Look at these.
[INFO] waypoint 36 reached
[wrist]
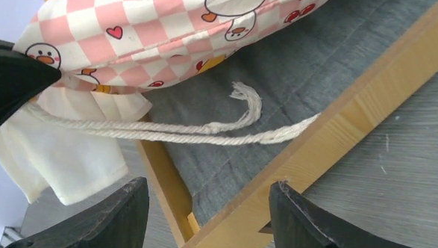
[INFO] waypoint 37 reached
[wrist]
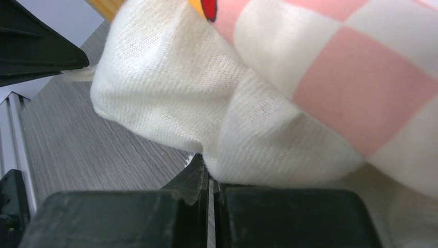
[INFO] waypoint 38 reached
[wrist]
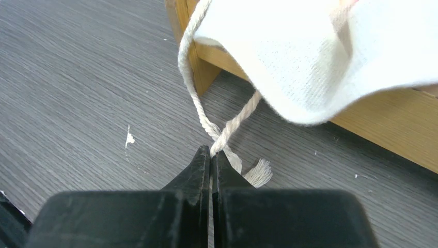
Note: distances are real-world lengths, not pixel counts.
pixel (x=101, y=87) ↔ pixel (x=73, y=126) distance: 2 inches
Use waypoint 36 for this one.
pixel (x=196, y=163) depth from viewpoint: 14 inches
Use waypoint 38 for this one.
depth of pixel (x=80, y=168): 8 inches
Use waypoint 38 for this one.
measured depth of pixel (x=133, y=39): 11 inches
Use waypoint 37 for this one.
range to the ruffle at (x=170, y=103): 3 inches
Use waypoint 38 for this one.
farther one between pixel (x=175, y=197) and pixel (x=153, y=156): Pixel (x=153, y=156)
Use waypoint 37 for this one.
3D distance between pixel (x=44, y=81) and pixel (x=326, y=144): 20 inches
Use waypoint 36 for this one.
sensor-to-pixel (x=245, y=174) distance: 11 inches
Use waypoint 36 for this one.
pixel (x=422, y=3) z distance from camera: 9 inches
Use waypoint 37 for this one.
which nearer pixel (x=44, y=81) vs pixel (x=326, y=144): Pixel (x=326, y=144)
